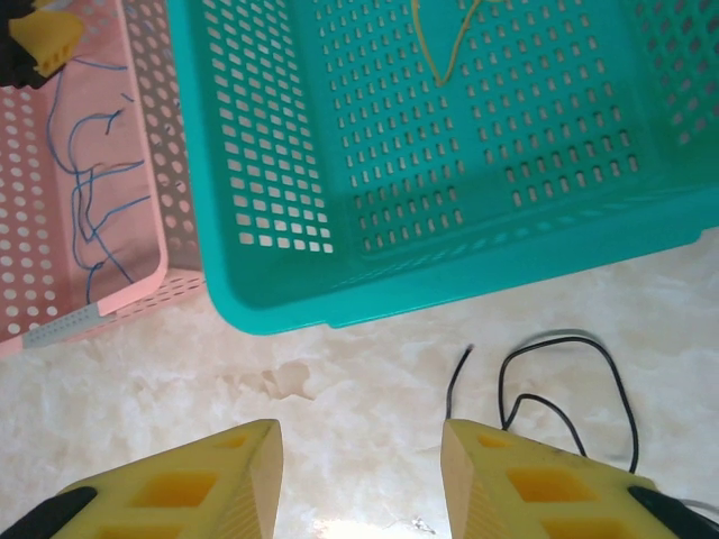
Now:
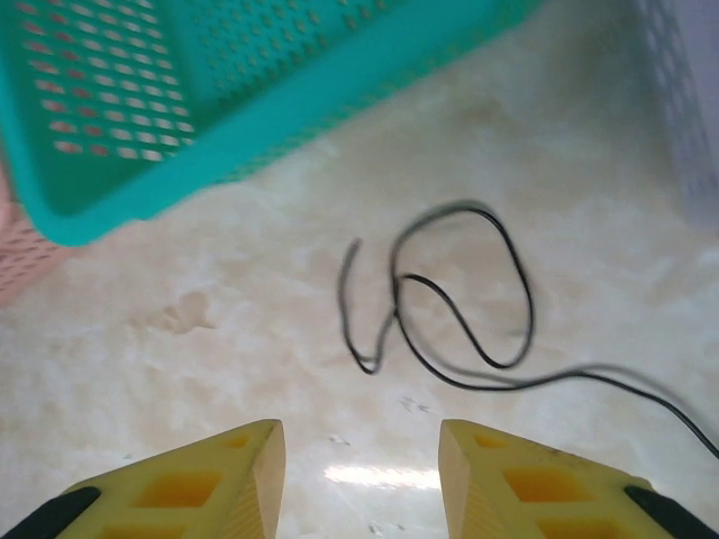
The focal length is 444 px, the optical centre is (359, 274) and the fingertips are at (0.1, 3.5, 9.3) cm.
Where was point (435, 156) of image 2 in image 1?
[555, 287]
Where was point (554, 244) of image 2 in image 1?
[660, 383]
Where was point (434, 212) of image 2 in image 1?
[549, 337]
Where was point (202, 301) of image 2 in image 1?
[303, 372]
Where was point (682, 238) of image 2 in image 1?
out of view
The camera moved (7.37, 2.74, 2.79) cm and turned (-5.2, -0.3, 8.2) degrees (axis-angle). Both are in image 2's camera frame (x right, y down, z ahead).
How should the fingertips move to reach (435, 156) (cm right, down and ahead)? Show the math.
Match in image 1: (555, 287)
Lens distortion: small
Without the rotation = (555, 287) rotated by (5.2, 0.3, -8.2) degrees = (556, 218)
Shift in x = 556 - 435 = 121 px
Pixels from centre = 556 - 359 = 197 px
Depth = (focal length · move right - pixels from centre · move ahead) / shift = (444 · 7.37 - 197 · 2.79) / 121 = (3272.28 - 549.63) / 121 = 2722.65 / 121 = 22.5 cm
Right of the camera = (x - centre x) · depth / focal length = (435 - 359) · 22.5 / 444 = 3.9 cm
Down from the camera = (y - centre y) · depth / focal length = (156 - 274) · 22.5 / 444 = -6.0 cm
Offset = (right, down, depth) - fingertips = (3.9, -6.0, 22.5) - (0.1, 3.5, 9.3) = (3.8, -9.5, 13.2) cm
Between the fingers? no
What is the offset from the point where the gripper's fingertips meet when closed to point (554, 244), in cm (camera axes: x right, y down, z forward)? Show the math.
Match in image 1: (660, 383)
Lens distortion: small
Without the rotation = (660, 383) rotated by (5.2, 0.3, -8.2) degrees = (669, 298)
Shift in x = 669 - 554 = 115 px
Pixels from centre = 669 - 359 = 310 px
Depth = (focal length · move right - pixels from centre · move ahead) / shift = (444 · 7.37 - 310 · 2.79) / 115 = (3272.28 - 864.9) / 115 = 2407.38 / 115 = 20.9 cm
Right of the camera = (x - centre x) · depth / focal length = (554 - 359) · 20.9 / 444 = 9.2 cm
Down from the camera = (y - centre y) · depth / focal length = (244 - 274) · 20.9 / 444 = -1.4 cm
Offset = (right, down, depth) - fingertips = (9.2, -1.4, 20.9) - (0.1, 3.5, 9.3) = (9.1, -4.9, 11.6) cm
Between the fingers? no
